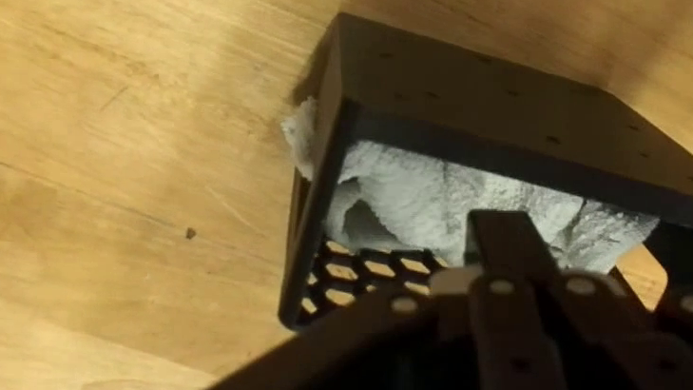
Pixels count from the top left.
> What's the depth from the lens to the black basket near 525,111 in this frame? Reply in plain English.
Looks like 237 mm.
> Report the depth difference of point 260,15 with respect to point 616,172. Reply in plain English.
Point 260,15 sits 113 mm further back.
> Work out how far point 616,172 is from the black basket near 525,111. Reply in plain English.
approx 48 mm
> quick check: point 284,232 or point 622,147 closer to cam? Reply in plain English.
Point 622,147 is in front.
